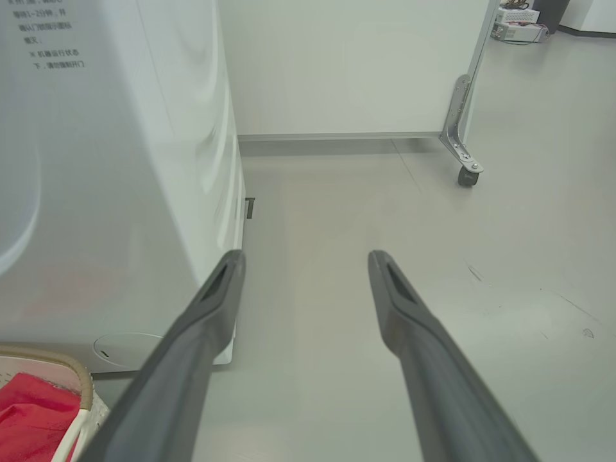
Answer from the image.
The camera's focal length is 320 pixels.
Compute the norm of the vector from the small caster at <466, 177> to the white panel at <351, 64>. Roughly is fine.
0.41 meters
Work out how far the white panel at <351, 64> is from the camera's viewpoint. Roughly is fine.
0.80 meters
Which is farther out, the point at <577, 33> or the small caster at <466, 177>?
the point at <577, 33>
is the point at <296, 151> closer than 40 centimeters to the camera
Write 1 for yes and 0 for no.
0
